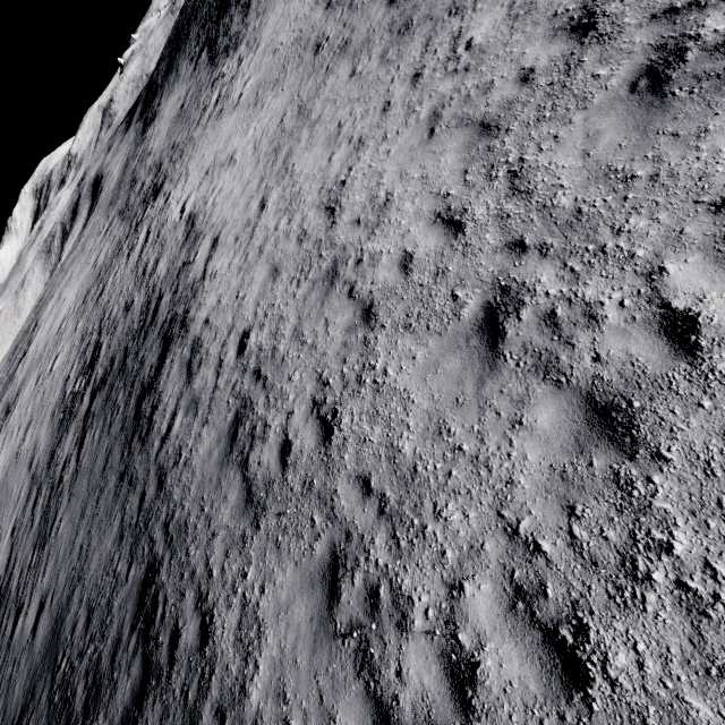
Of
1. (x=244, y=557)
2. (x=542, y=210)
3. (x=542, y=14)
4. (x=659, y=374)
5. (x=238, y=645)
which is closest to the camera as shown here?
(x=659, y=374)

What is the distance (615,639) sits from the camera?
3.06 m

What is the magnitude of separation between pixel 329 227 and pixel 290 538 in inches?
272

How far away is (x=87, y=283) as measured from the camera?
29219mm

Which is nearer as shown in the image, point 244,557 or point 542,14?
point 244,557

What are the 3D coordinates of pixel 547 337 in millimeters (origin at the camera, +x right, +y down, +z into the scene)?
(2285, -314, 4473)

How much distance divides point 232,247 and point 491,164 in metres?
9.09

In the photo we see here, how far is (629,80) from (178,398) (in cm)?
1177

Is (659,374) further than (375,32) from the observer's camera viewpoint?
No

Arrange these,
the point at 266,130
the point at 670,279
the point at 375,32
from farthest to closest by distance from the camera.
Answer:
the point at 266,130
the point at 375,32
the point at 670,279

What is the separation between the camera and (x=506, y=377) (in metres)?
4.58

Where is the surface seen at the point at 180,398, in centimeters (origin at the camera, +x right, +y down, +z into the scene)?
(-522, 102, 1040)

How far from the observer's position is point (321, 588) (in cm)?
506

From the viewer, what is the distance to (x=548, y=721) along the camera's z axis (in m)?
3.12

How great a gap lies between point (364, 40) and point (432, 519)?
15.7 m

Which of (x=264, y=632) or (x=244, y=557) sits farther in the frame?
(x=244, y=557)

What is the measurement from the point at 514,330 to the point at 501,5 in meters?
8.52

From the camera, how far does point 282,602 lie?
5.41 metres

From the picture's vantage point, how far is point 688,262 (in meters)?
3.87

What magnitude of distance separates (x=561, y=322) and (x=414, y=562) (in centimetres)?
343

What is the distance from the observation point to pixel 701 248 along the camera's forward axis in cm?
384

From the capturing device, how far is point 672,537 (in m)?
3.10

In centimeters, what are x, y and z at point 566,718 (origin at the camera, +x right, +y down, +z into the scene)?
(173, 301, 306)
